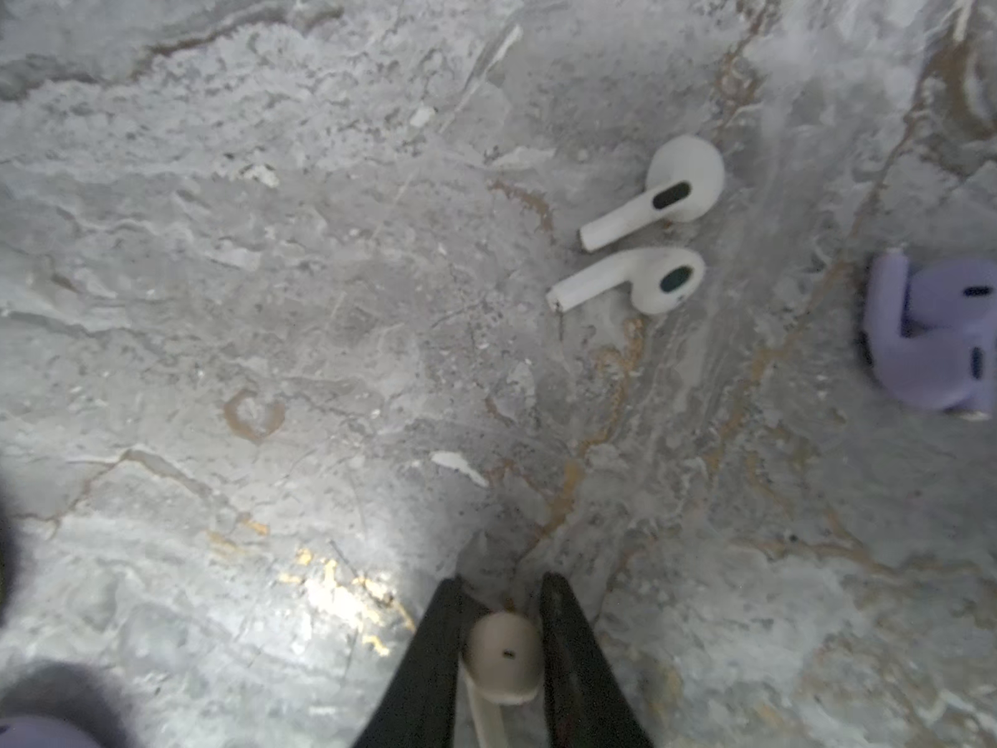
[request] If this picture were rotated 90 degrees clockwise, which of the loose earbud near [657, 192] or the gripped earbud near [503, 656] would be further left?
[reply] the gripped earbud
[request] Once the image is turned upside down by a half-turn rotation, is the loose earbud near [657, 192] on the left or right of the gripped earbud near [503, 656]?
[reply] left
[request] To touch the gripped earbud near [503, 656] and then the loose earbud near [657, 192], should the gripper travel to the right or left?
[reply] right
